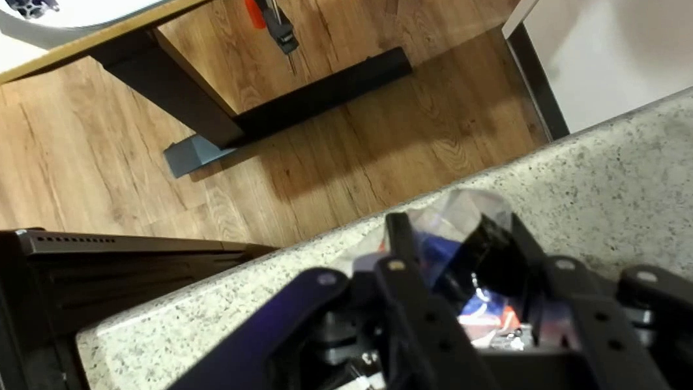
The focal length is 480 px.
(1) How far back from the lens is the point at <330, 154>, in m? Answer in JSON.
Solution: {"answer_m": 1.352}
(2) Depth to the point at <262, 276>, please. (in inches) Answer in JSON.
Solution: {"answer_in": 16.9}
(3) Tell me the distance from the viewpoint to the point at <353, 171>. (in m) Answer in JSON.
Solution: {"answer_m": 1.341}
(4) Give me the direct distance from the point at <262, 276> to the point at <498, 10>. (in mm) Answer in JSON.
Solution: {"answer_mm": 1221}
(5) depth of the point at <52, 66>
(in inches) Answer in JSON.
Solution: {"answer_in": 21.8}
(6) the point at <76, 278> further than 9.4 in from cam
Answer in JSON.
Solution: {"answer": true}
